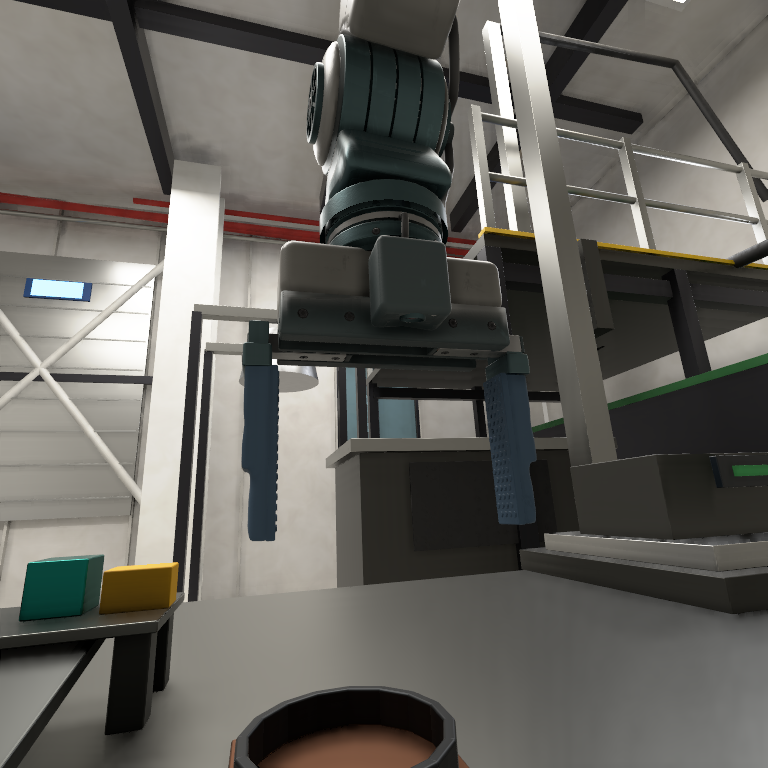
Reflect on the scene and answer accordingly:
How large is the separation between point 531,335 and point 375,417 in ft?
6.50

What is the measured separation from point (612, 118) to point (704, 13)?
1.09 metres

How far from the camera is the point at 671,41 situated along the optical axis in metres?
4.37

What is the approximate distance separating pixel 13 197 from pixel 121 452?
3468 millimetres

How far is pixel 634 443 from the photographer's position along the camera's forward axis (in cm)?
295.5

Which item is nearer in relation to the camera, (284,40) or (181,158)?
(284,40)

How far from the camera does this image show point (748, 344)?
425.3 centimetres

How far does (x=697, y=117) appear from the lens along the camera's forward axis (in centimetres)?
482.5

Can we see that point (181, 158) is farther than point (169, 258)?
Yes

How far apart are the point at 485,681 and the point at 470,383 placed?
502.3 cm

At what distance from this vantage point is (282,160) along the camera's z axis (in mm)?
5623

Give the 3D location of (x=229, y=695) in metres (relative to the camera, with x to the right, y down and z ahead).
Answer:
(-0.154, 0.311, 0.443)

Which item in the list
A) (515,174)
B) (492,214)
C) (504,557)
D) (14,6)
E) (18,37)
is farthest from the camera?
(18,37)

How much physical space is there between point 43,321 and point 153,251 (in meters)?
1.59

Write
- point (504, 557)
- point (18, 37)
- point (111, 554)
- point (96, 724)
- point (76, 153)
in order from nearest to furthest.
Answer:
point (96, 724) → point (504, 557) → point (18, 37) → point (111, 554) → point (76, 153)

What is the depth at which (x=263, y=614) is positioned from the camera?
0.79m

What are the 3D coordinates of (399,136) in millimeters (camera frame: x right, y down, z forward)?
(8, -135, 242)

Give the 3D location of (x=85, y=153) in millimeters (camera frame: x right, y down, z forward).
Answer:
(-3621, -2796, 5373)

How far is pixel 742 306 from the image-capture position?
3047mm

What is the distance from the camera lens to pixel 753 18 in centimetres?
419.6

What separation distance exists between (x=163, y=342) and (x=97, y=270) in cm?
202.7

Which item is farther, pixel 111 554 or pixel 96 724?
pixel 111 554

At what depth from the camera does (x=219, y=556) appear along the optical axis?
17.245ft
